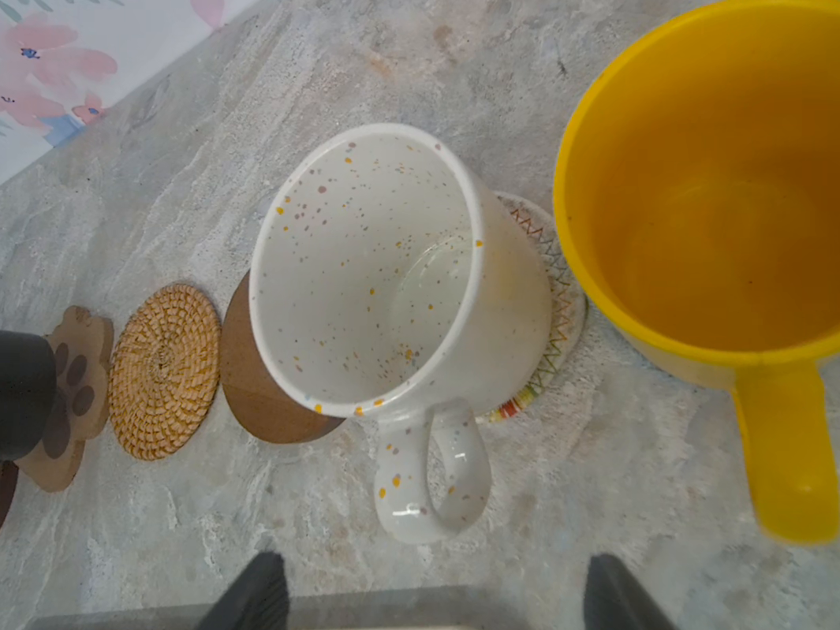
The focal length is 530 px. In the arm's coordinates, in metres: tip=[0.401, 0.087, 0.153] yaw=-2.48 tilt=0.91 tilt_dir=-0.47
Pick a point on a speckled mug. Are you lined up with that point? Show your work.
Speckled mug: pixel (397, 285)
Going straight down, the gripper lands at: (596, 523)
Offset right in the picture ≈ -0.081 m
Offset up in the picture ≈ 0.100 m
Picture right, in the arm's axes = (cos(yaw), sin(yaw)) = (cos(-2.48), sin(-2.48)) = (-0.789, -0.614)
Picture up, in the arm's axes = (-sin(yaw), cos(yaw)) = (0.614, -0.789)
Move = offset right × picture right + offset up × picture up = -0.081 × (-0.789, -0.614) + 0.100 × (0.614, -0.789) = (0.125, -0.029) m
New position = tip + move = (0.401, 0.087) + (0.125, -0.029) = (0.526, 0.058) m
Length of the move = √(0.125² + (-0.029)²) = 0.128 m
Lined up (within 0.02 m)? 0.128 ≥ 0.02, so no
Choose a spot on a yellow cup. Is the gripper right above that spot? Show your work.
Yellow cup: pixel (766, 184)
Going straight down, the gripper lands at: (596, 523)
Offset right in the picture ≈ 0.077 m
Offset up in the picture ≈ 0.111 m
Picture right, in the arm's axes = (cos(yaw), sin(yaw)) = (cos(-2.48), sin(-2.48)) = (-0.789, -0.614)
Picture up, in the arm's axes = (-sin(yaw), cos(yaw)) = (0.614, -0.789)
Move = offset right × picture right + offset up × picture up = 0.077 × (-0.789, -0.614) + 0.111 × (0.614, -0.789) = (0.007, -0.135) m
New position = tip + move = (0.401, 0.087) + (0.007, -0.135) = (0.408, -0.048) m
Length of the move = √(0.007² + (-0.135)²) = 0.135 m
Lined up (within 0.02 m)? 0.135 ≥ 0.02, so no
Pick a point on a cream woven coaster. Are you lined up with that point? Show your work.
Cream woven coaster: pixel (171, 334)
Going straight down, the gripper lands at: (596, 523)
Offset right in the picture ≈ -0.264 m
Offset up in the picture ≈ 0.100 m
Picture right, in the arm's axes = (cos(yaw), sin(yaw)) = (cos(-2.48), sin(-2.48)) = (-0.789, -0.614)
Picture up, in the arm's axes = (-sin(yaw), cos(yaw)) = (0.614, -0.789)
Move = offset right × picture right + offset up × picture up = -0.264 × (-0.789, -0.614) + 0.100 × (0.614, -0.789) = (0.270, 0.083) m
New position = tip + move = (0.401, 0.087) + (0.270, 0.083) = (0.671, 0.170) m
Length of the move = √(0.270² + 0.083²) = 0.282 m
Lined up (within 0.02 m)? 0.282 ≥ 0.02, so no
